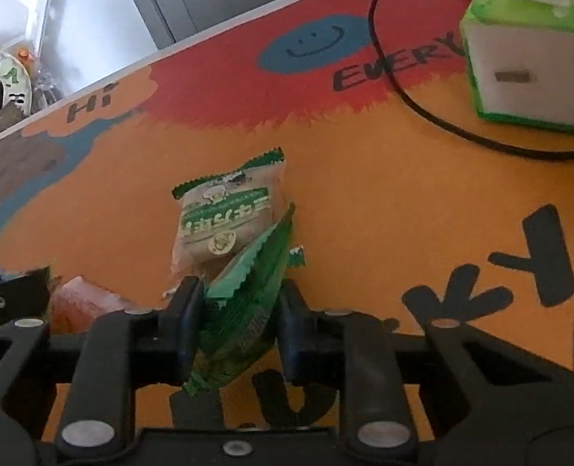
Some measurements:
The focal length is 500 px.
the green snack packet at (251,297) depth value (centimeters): 12.6
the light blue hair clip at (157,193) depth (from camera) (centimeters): not in this picture
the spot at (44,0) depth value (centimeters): 146.0
